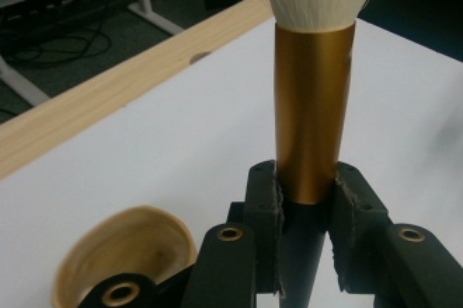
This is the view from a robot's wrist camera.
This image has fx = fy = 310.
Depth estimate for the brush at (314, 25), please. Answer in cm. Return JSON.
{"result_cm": 6.5}
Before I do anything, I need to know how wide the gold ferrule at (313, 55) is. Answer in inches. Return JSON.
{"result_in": 0.7}
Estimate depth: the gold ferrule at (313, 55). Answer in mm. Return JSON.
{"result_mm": 68}
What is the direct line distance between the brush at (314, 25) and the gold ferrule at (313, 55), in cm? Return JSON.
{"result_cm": 0.6}
